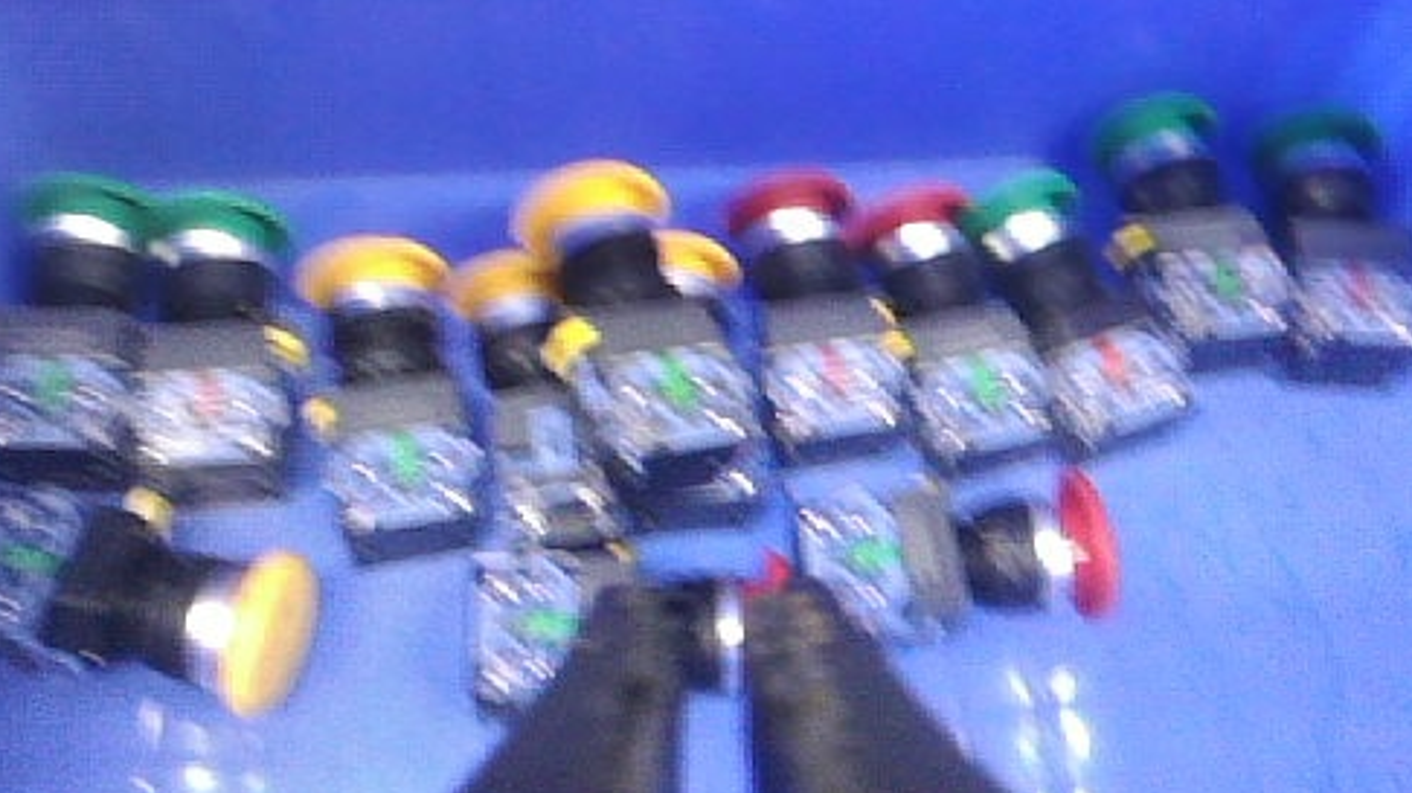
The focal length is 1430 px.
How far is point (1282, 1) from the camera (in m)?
0.392
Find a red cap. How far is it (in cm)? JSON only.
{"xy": [1085, 509], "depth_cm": 35.5}
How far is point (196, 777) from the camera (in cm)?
33.1
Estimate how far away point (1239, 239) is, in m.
0.401
